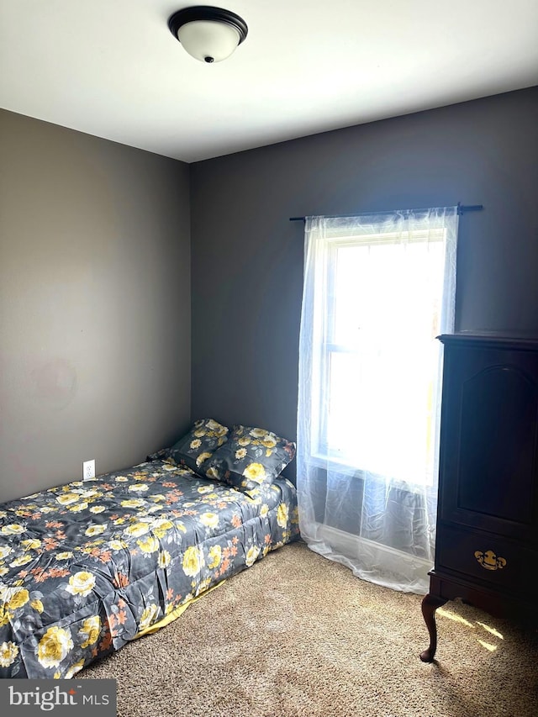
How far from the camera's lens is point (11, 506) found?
2658mm

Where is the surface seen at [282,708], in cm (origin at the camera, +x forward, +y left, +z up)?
(185, -5, -129)

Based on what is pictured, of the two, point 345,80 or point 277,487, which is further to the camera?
point 277,487

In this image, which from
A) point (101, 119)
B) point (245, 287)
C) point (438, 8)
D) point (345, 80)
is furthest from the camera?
point (245, 287)

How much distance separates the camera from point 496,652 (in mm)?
2156

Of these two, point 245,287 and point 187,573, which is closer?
point 187,573

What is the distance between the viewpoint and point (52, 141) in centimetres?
287

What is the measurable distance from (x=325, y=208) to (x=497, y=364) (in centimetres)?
154

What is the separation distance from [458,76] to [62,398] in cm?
265

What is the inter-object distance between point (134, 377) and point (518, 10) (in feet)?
9.16

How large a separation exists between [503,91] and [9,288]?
2.66 m

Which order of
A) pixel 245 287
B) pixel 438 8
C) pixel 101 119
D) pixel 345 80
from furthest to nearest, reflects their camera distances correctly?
pixel 245 287 > pixel 101 119 > pixel 345 80 > pixel 438 8

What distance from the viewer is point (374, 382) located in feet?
9.05

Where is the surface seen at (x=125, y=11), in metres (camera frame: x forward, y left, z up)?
(1.70, 0.48, 1.17)

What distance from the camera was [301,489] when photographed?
10.2 feet

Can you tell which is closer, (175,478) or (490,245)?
(490,245)

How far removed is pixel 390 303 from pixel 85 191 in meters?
1.94

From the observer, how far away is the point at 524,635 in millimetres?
2264

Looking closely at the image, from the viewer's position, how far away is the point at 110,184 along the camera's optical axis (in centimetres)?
319

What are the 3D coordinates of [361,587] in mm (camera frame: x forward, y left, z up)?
(2676, -494, -1219)

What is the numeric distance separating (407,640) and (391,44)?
2.47m

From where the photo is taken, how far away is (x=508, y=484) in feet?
6.11

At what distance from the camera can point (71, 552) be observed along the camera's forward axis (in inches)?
86.4
